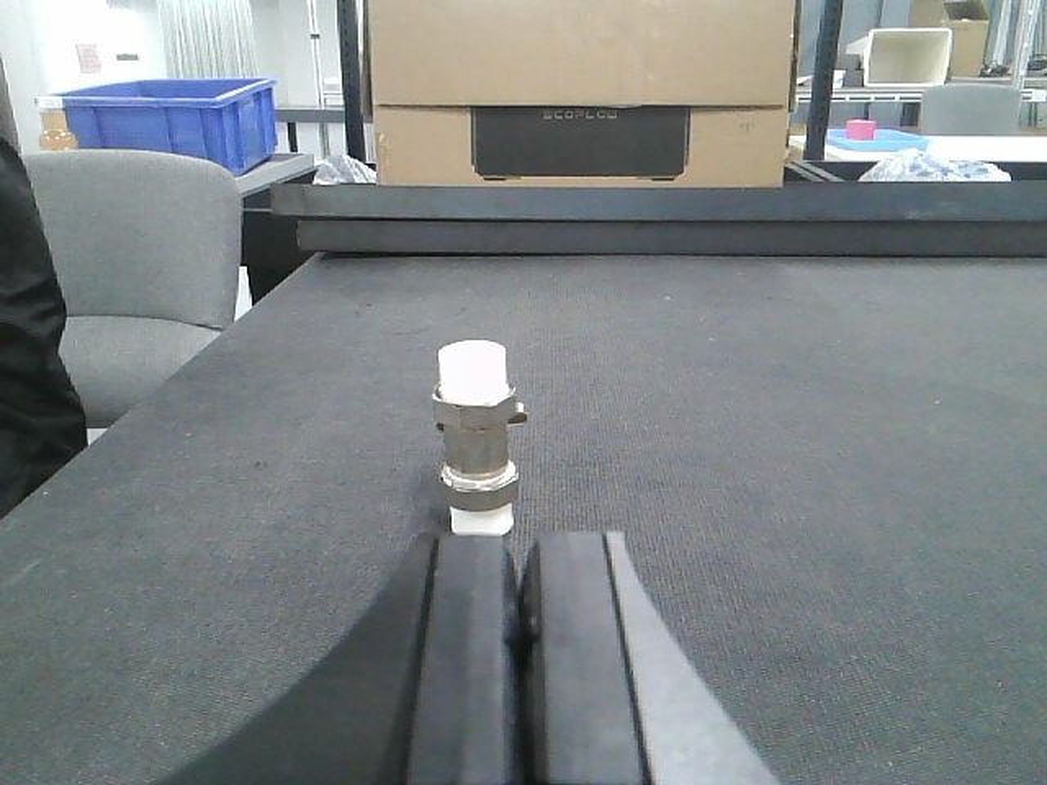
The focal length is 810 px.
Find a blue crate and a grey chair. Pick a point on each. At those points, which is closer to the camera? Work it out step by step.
Blue crate: at (162, 118), depth ≈ 143.5 cm
Grey chair: at (121, 262), depth ≈ 115.2 cm
Comparison: 115.2 < 143.5
Answer: grey chair
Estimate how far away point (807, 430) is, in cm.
50.3
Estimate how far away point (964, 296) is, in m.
0.756
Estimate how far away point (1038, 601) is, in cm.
35.0
